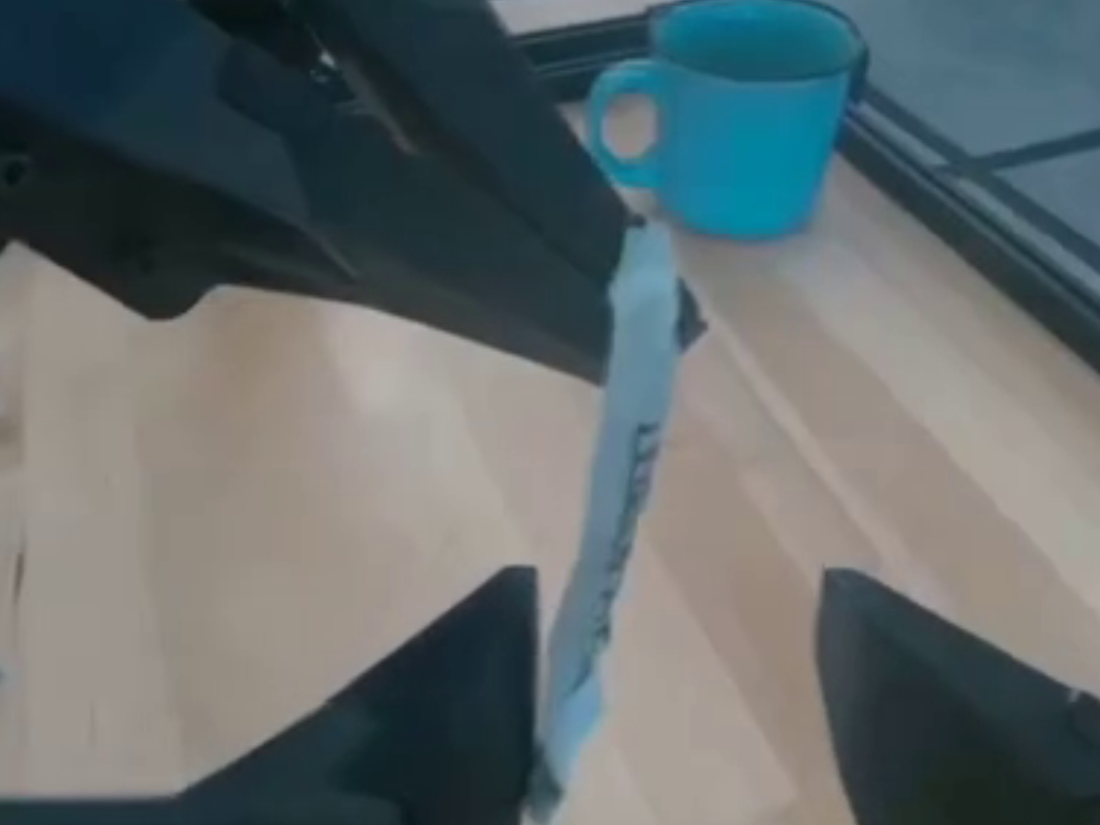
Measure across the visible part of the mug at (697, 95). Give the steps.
Physical size: about 12.4 cm
Opposite edges: (615, 66), (835, 144)
Apparent size = sqrt((835 - 615)^2 + (144 - 66)^2) = 233 px
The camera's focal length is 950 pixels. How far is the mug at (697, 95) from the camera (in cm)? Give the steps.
Distance from the camera = focal length * physical size / apparent size = 950 * 12.4 / 233 = 50.6 cm
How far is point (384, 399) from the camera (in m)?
0.443
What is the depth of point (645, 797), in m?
0.311
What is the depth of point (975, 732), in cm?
7.3
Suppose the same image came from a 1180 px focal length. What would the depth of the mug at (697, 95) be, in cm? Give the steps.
Distance from the camera = focal length * physical size / apparent size = 1180 * 12.4 / 233 = 62.8 cm
